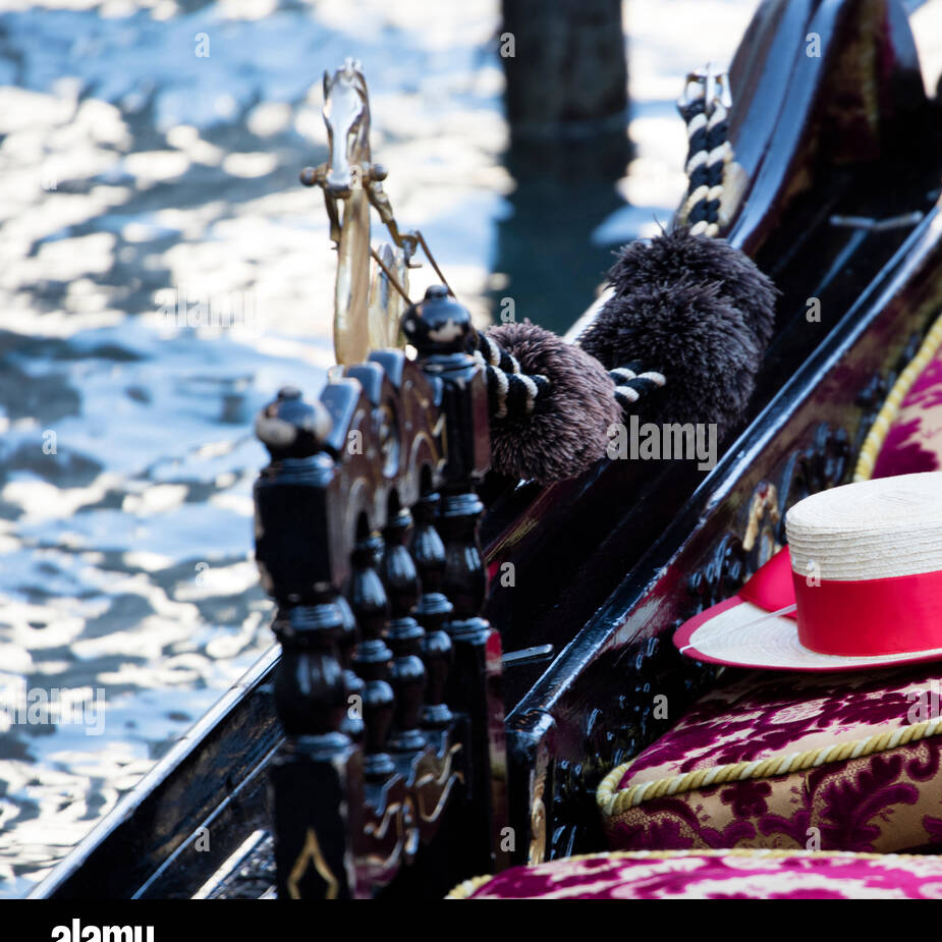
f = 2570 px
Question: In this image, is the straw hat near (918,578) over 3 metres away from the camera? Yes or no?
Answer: no

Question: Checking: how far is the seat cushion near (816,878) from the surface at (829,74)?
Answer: 1.22 metres

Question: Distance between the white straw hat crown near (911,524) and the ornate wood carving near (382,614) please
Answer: 0.46 metres

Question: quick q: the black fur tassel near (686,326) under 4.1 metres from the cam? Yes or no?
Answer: yes

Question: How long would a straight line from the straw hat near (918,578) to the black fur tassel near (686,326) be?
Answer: 0.31 metres

